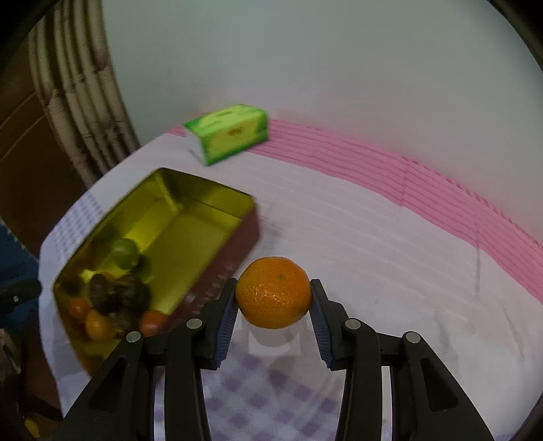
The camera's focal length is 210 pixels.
Operator: Which is the far one, the spot at pixel 358,345 or the spot at pixel 426,267?
A) the spot at pixel 358,345
B) the spot at pixel 426,267
Robot: B
Operator: Which is the far one, the spot at pixel 334,137 or the spot at pixel 260,235?
A) the spot at pixel 260,235
B) the spot at pixel 334,137
Robot: B
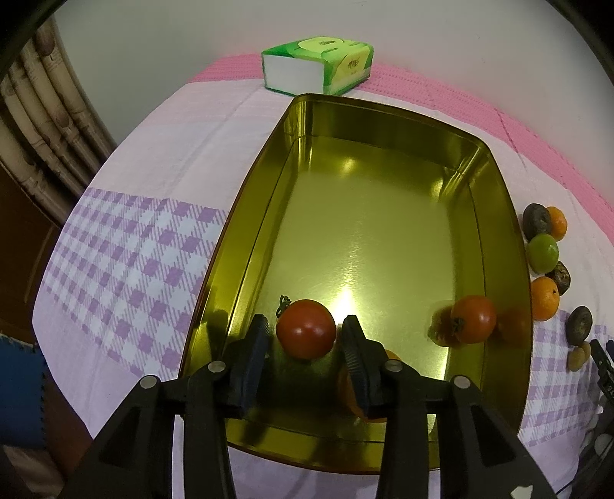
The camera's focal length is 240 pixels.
Operator: Which is the far one, the spot at pixel 130,154 or the spot at pixel 152,435?
A) the spot at pixel 152,435
B) the spot at pixel 130,154
Robot: B
Operator: Which is the far one, the spot at pixel 389,242 or the spot at pixel 201,111?
A) the spot at pixel 389,242
B) the spot at pixel 201,111
Robot: B
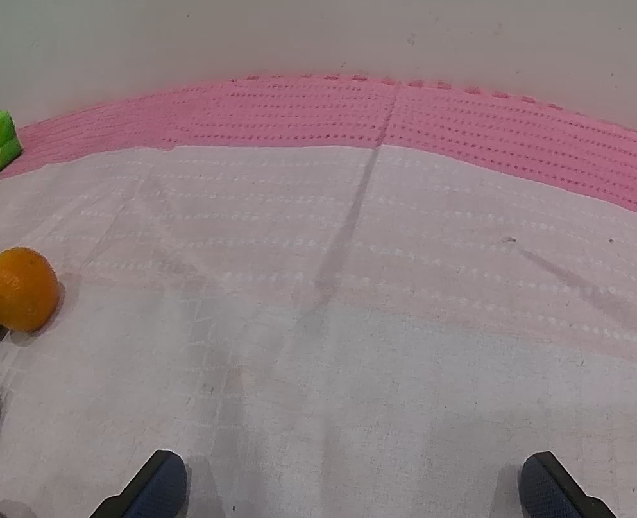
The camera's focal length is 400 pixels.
Operator: Which is the far one, the spot at pixel 505,141 or the spot at pixel 288,14?
A) the spot at pixel 505,141
B) the spot at pixel 288,14
Robot: B
Operator: Which is the far one, the spot at pixel 629,271 or the spot at pixel 333,119?
A) the spot at pixel 333,119
B) the spot at pixel 629,271
Robot: A
